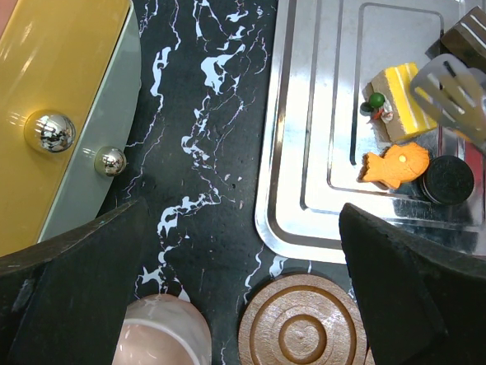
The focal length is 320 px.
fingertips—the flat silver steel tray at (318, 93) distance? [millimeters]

200 mm

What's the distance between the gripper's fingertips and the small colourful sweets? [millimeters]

197 mm

